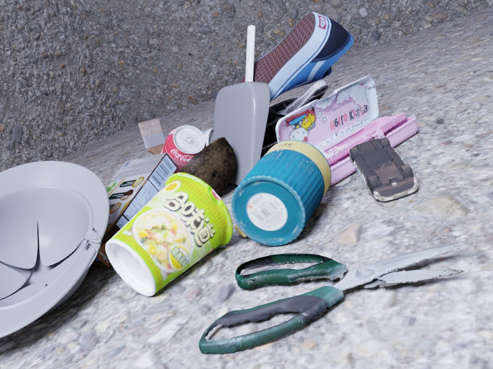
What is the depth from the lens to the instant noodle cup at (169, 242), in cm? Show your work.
Edge pixels: (125, 283), (216, 192)
Real size parallel to the image plane ≈ 13.5 cm
Apparent size = √((216 − 125)² + (283 − 192)²) = 129 px
Focal length ≈ 500 px
Distance from the camera = focal length × real size ÷ apparent size = 500 × 13.5 ÷ 129 = 52.3 cm
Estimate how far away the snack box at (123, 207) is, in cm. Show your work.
Edge pixels: (166, 155), (96, 259)
Real size parallel to the image plane ≈ 18.0 cm
Apparent size = √((166 − 96)² + (259 − 155)²) = 125 px
Distance from the camera = focal length × real size ÷ apparent size = 500 × 18.0 ÷ 125 = 72.0 cm
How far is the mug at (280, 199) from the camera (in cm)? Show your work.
Edge pixels: (310, 144), (249, 238)
Real size parallel to the image plane ≈ 12.3 cm
Apparent size = √((310 − 249)² + (238 − 144)²) = 112 px
Distance from the camera = focal length × real size ÷ apparent size = 500 × 12.3 ÷ 112 = 54.9 cm
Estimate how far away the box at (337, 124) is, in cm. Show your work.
Edge pixels: (278, 142), (374, 82)
Real size parallel to the image plane ≈ 15.5 cm
Apparent size = √((374 − 278)² + (142 − 82)²) = 113 px
Distance from the camera = focal length × real size ÷ apparent size = 500 × 15.5 ÷ 113 = 68.6 cm
